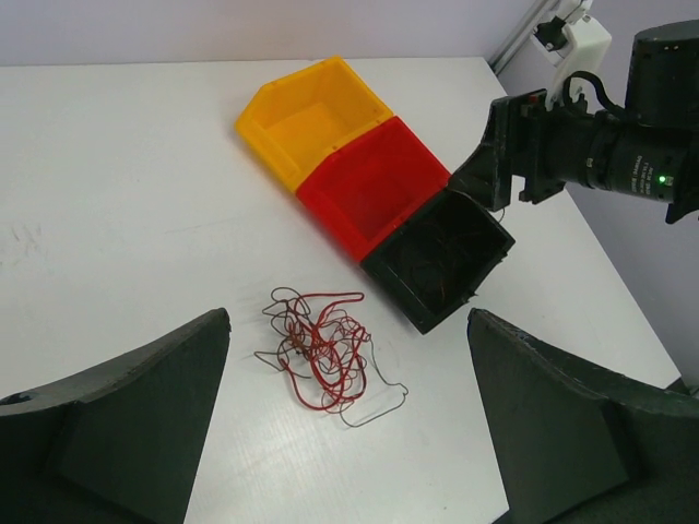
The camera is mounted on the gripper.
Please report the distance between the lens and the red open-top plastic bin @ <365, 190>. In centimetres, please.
About 61.6 cm.

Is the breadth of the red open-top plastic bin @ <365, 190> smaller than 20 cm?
Yes.

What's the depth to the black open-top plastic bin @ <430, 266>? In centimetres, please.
About 60.3 cm.

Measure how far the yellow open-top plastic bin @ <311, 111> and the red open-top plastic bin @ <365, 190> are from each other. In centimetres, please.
About 14.8 cm.

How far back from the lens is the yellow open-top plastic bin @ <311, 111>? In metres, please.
About 0.640 m.

